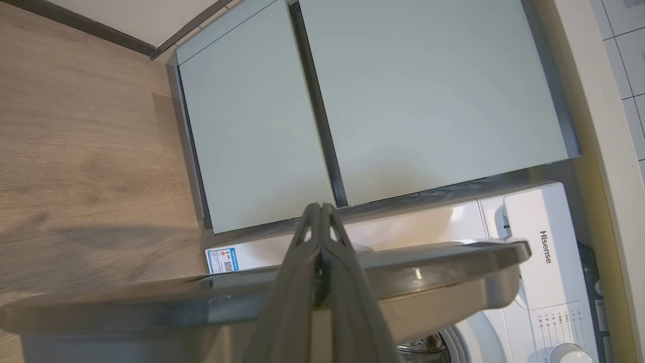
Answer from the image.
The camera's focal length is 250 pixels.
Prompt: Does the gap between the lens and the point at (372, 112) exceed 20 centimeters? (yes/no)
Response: yes

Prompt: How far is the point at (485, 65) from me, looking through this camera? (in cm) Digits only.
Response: 37.8

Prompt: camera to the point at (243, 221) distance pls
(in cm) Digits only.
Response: 60.5

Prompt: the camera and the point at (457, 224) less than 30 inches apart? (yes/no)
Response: yes

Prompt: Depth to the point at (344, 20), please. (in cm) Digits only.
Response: 46.1

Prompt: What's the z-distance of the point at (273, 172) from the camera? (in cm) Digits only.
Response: 55.4

